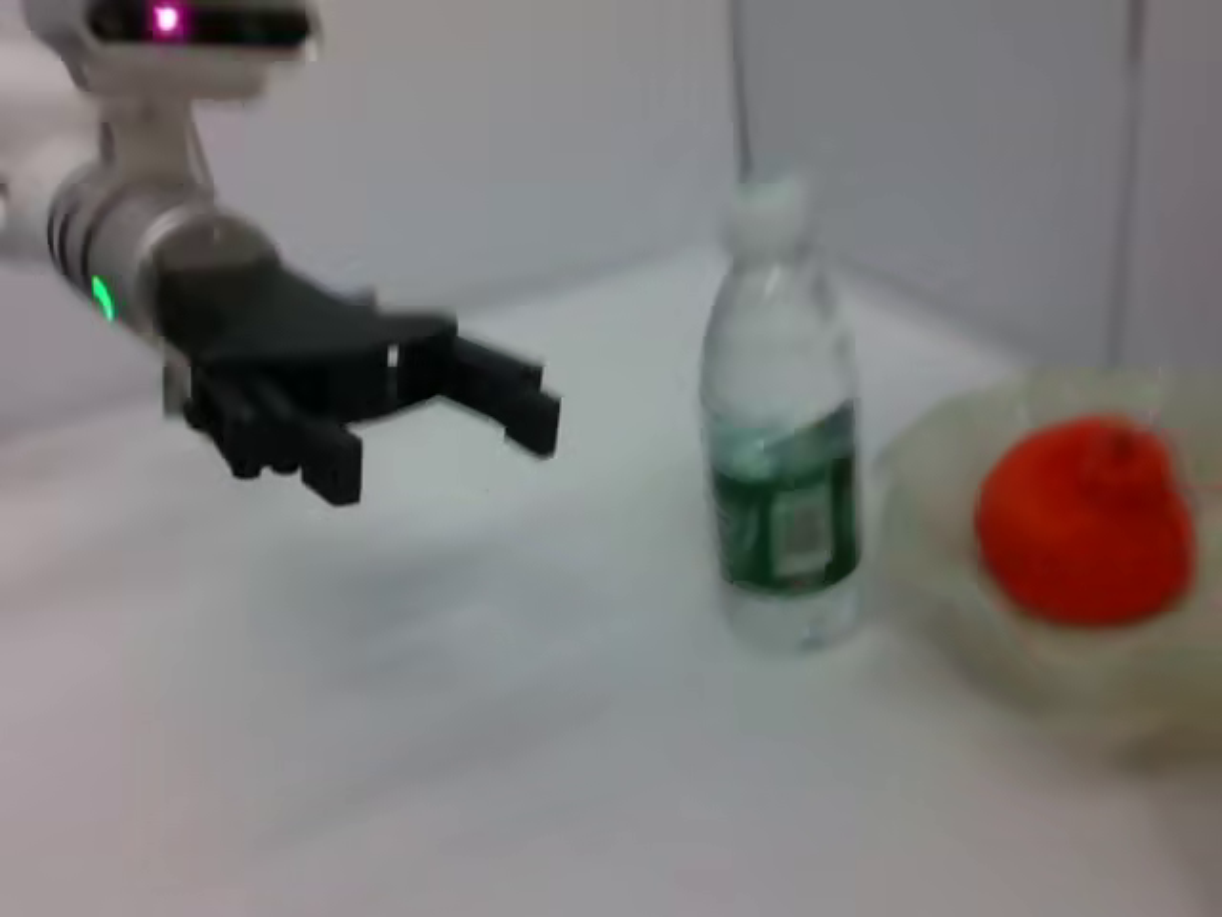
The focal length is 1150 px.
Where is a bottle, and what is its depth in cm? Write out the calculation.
Location: (779, 451)
Opposite edges: (701, 420), (853, 407)
Size in the image = sqrt((853 - 701)^2 + (420 - 407)^2) = 153 px
Real size: about 5.7 cm
Distance from the camera = focal length * real size / size in the image = 1150 * 5.7 / 153 = 42.8 cm
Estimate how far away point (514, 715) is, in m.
0.46
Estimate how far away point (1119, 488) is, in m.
0.43
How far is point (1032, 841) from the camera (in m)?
0.37
